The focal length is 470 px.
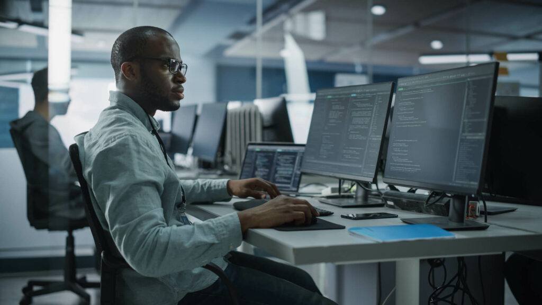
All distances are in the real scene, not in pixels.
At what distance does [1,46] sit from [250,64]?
2.68 m

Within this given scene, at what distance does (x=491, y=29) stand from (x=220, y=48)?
3.21 m

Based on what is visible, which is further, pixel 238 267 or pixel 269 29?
pixel 269 29

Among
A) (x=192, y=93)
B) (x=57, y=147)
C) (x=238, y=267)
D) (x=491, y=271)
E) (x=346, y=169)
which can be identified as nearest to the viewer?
(x=238, y=267)

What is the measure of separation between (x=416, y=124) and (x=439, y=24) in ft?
15.5

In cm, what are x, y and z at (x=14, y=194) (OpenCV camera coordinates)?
(-198, 32, 361)

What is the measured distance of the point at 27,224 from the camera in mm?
3680

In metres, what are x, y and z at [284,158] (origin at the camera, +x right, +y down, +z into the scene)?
(0.06, 0.03, 2.22)

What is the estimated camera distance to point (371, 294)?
217 cm

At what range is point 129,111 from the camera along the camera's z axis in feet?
4.49

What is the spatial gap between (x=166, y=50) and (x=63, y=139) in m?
2.79

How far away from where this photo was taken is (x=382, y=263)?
7.14 feet

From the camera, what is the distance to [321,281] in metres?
3.70

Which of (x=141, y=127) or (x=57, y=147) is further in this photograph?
(x=57, y=147)

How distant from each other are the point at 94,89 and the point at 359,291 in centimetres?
289

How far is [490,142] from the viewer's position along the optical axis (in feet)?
5.72

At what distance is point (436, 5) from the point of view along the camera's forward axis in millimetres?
5562

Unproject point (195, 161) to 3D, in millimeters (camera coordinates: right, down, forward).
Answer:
(-636, 73, 3922)

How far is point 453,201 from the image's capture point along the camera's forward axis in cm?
139

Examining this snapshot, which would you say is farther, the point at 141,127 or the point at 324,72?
the point at 324,72

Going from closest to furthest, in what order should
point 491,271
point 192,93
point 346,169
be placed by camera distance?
point 346,169, point 491,271, point 192,93

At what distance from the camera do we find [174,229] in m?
1.12

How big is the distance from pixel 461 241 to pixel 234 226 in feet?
1.89
